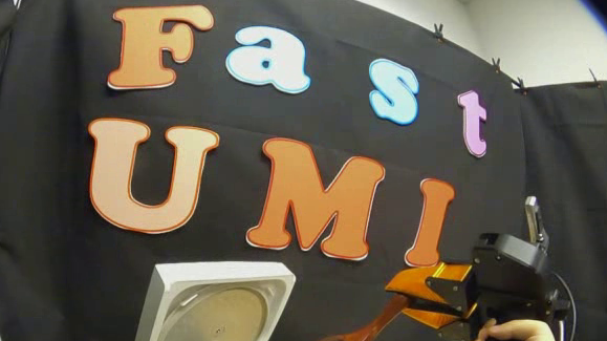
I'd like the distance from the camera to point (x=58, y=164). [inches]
27.9 in
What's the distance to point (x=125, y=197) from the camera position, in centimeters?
74.3 cm
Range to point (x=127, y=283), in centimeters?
73.5 cm
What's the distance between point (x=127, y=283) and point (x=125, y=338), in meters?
0.199 m
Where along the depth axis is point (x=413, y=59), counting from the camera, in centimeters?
109.0 cm
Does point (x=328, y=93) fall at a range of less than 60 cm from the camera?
No
